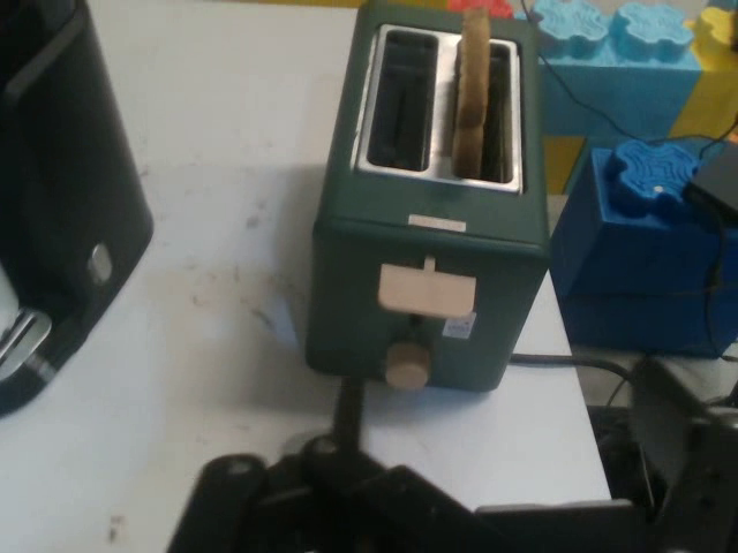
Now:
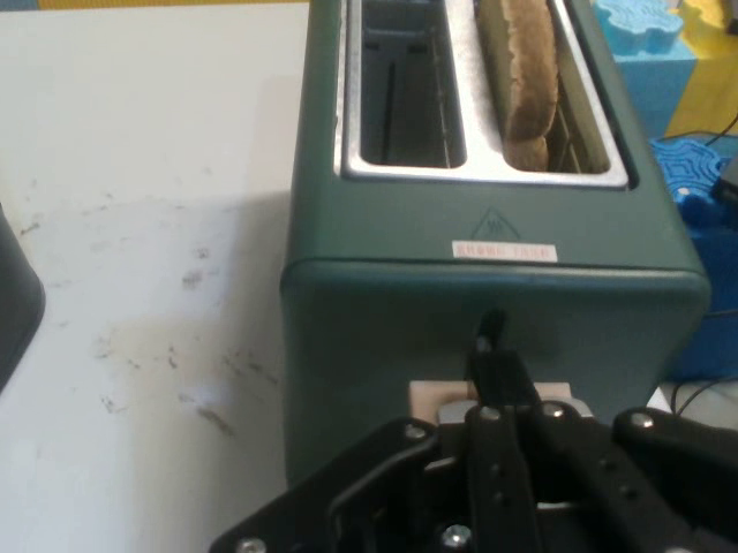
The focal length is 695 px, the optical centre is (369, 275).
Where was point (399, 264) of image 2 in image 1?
[378, 224]
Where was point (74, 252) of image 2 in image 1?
[173, 195]
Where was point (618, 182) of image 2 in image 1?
[515, 188]
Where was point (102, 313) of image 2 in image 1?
[191, 239]
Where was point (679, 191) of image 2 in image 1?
[655, 189]
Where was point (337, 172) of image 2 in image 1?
[351, 167]
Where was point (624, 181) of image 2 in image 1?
[519, 188]
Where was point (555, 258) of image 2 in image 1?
[464, 230]
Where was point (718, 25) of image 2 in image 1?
[725, 42]
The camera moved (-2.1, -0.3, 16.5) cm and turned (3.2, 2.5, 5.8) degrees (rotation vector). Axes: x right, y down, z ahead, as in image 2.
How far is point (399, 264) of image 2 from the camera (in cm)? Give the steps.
Match in image 1: (378, 224)
Lens distortion: small
Corrected for the turn = (378, 224) rotated by (-3.2, -2.5, -5.8) degrees = (344, 264)
Shift in x = 344 - 399 = -55 px
Pixels from centre = 344 - 369 = -25 px
Depth = (focal length * move right - pixels from centre * move ahead) / shift = (695 * (-2.1) - (-25) * 16.5) / (-55) = (-1459.5 - (-412.5)) / (-55) = -1047 / (-55) = 19.0 cm
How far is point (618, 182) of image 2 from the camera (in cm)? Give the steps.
Match in image 1: (515, 188)
Lens distortion: small
Corrected for the turn = (515, 188) rotated by (-3.2, -2.5, -5.8) degrees = (475, 215)
Shift in x = 475 - 618 = -143 px
Pixels from centre = 475 - 369 = 106 px
Depth = (focal length * move right - pixels from centre * move ahead) / shift = (695 * (-2.1) - 106 * 16.5) / (-143) = (-1459.5 - 1749) / (-143) = -3208.5 / (-143) = 22.4 cm
